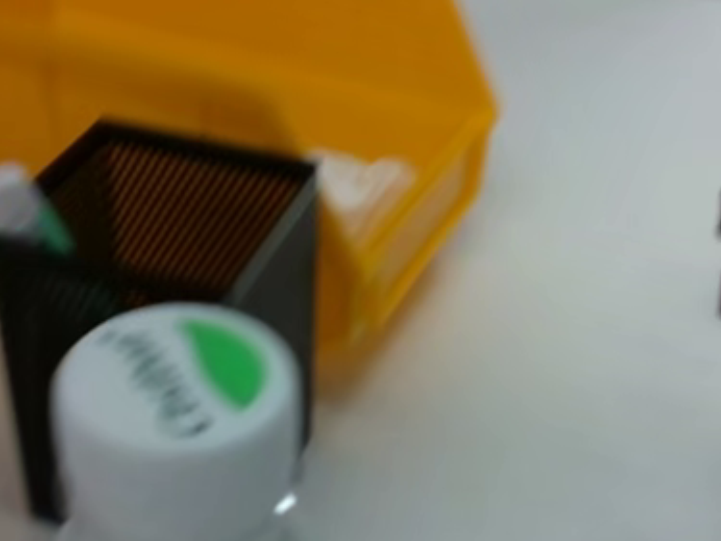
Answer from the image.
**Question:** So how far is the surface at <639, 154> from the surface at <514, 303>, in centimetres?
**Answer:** 15.1

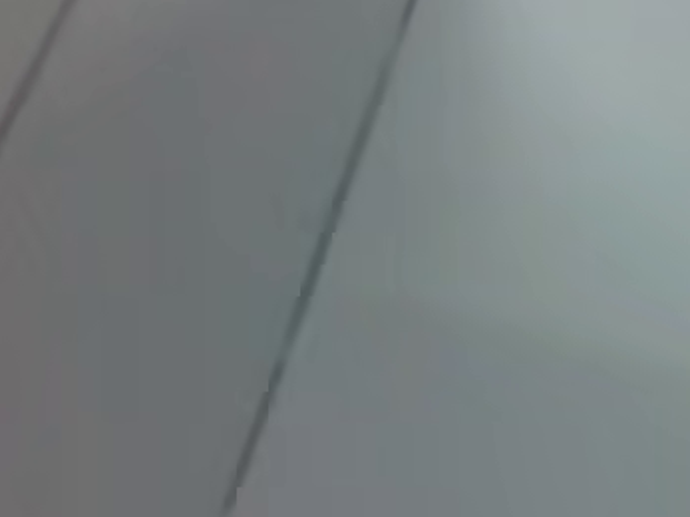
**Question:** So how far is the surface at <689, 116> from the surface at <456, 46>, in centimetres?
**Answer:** 20.3

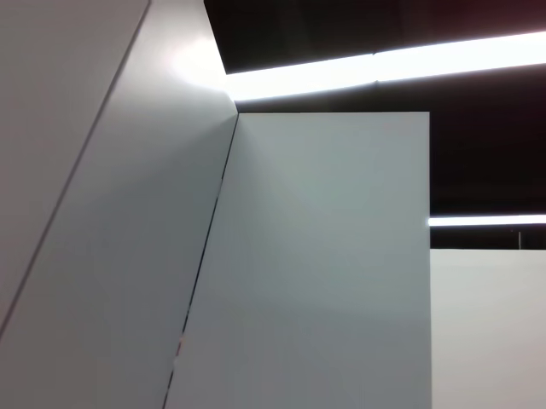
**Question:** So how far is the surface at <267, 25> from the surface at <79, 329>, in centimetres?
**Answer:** 339.6

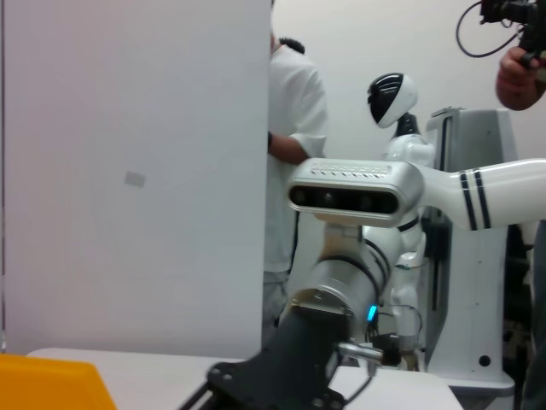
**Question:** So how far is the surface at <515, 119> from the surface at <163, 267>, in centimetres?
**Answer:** 240.6

